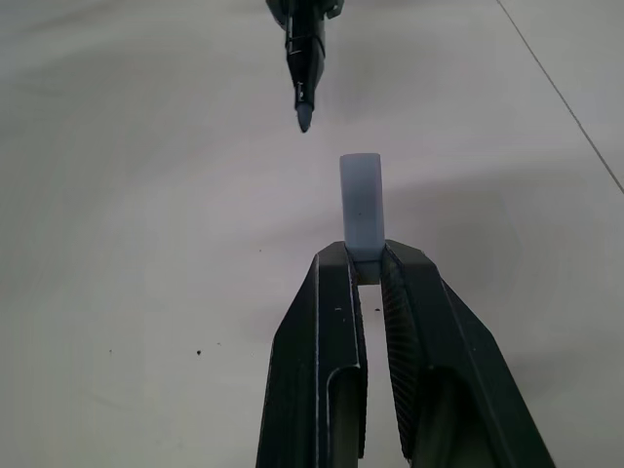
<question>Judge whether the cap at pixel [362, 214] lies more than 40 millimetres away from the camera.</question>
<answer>yes</answer>
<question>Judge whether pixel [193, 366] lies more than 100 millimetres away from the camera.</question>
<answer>yes</answer>
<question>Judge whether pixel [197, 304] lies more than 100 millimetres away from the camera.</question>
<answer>yes</answer>
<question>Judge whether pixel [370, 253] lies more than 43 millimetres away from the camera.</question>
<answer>yes</answer>
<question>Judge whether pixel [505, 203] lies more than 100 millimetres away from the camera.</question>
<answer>yes</answer>
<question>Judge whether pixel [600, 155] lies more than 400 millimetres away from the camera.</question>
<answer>no</answer>
